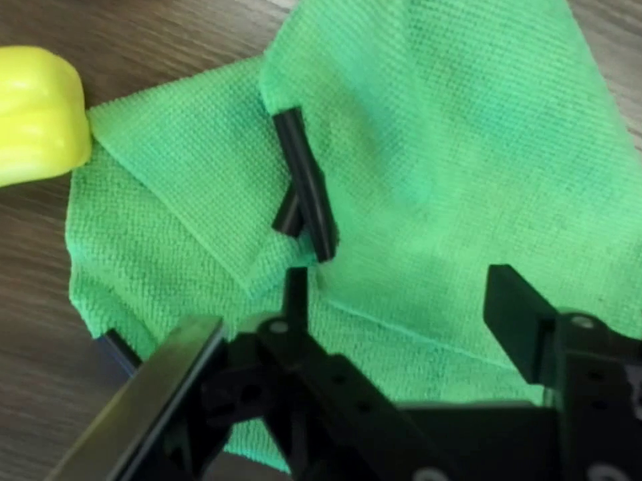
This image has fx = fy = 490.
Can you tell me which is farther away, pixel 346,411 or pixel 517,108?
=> pixel 517,108
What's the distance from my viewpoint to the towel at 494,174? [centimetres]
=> 18 cm
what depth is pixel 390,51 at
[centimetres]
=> 16 cm
